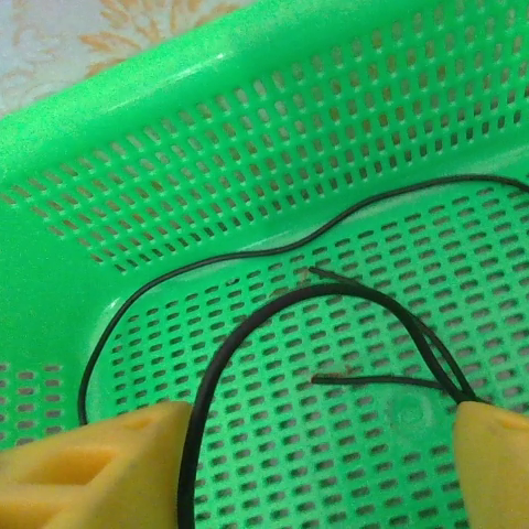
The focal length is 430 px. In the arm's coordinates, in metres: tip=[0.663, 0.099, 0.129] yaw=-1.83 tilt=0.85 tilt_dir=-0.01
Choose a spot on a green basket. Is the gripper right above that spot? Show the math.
Green basket: at (187, 143)
Spot straight below the gripper: (387, 422)
Error right in the picture: about -0.060 m
Error up in the picture: about 0.099 m
Picture right, in the arm's axes = (cos(yaw), sin(yaw)) = (cos(-1.83), sin(-1.83)) = (-0.256, -0.967)
Picture up, in the arm's axes = (-sin(yaw), cos(yaw)) = (0.967, -0.256)
Move = error right * picture right + error up * picture up = -0.060 * (-0.256, -0.967) + 0.099 * (0.967, -0.256) = (0.111, 0.033) m
New position = tip + move = (0.663, 0.099) + (0.111, 0.033) = (0.774, 0.132) m
Distance to move = sqrt(0.111^2 + 0.033^2) = 0.116 m
Lined up (within 0.02 m)? 0.116 >= 0.02, so no
